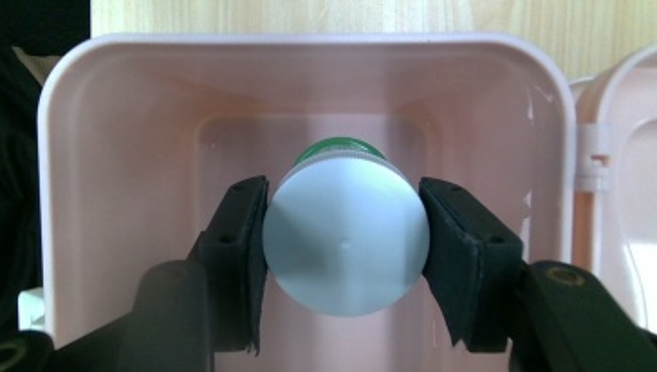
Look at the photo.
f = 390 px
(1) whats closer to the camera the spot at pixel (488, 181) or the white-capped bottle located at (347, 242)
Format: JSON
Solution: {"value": "white-capped bottle located at (347, 242)"}
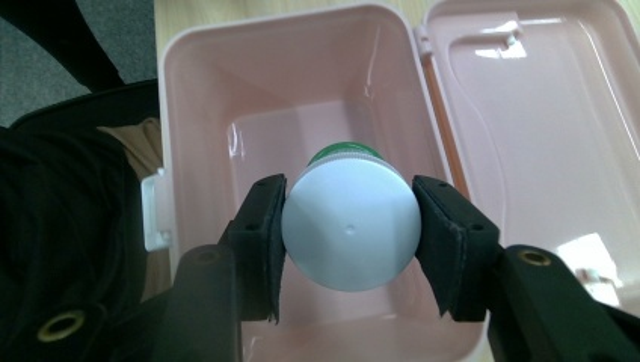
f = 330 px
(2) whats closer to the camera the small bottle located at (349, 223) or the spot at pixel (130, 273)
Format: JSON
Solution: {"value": "small bottle located at (349, 223)"}
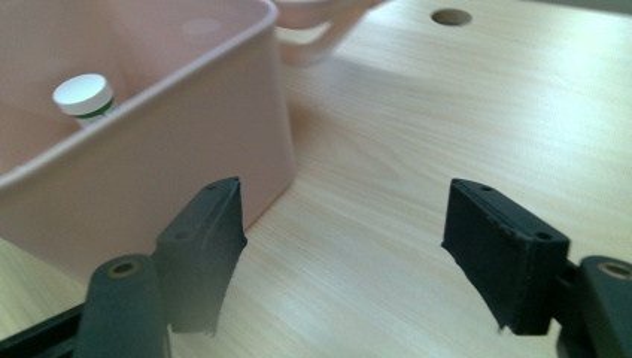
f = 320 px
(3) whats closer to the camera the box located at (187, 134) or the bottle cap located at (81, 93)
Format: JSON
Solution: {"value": "box"}
